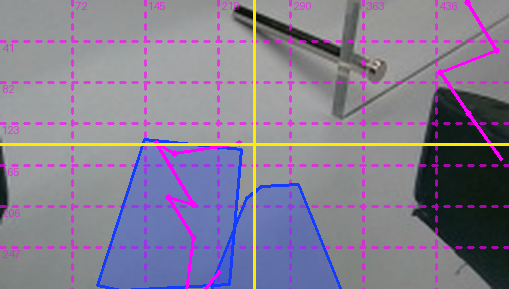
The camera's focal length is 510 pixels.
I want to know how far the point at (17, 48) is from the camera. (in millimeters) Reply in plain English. The distance from the camera to the point at (17, 48) is 180 mm.
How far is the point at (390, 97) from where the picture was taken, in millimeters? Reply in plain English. Judging by eye, the point at (390, 97) is 198 mm from the camera.
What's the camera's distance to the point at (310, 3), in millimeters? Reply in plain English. From the lens, the point at (310, 3) is about 236 mm away.
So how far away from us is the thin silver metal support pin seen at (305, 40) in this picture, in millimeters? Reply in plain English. Relative to the camera, the thin silver metal support pin seen at (305, 40) sits at a depth of 205 mm.
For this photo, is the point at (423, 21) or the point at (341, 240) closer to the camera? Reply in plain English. In the depth comparison of the point at (423, 21) and the point at (341, 240), the closer one is the point at (341, 240).
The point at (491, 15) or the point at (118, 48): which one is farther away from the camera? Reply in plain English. Of the point at (491, 15) and the point at (118, 48), the one farther from the camera is the point at (491, 15).
